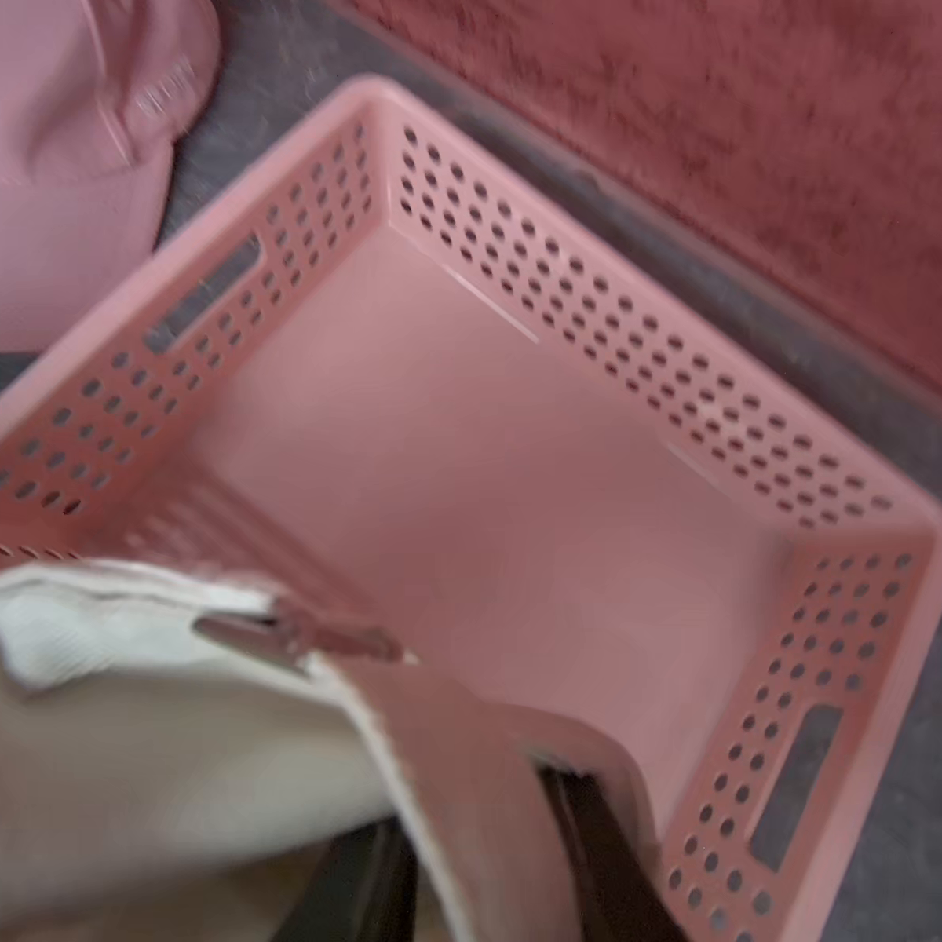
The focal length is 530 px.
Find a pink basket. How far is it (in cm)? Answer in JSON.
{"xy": [440, 420], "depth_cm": 29.6}
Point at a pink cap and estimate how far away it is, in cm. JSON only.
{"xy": [11, 112], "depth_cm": 24.5}
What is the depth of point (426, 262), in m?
0.32
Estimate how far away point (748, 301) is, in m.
0.35
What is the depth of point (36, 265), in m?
0.26
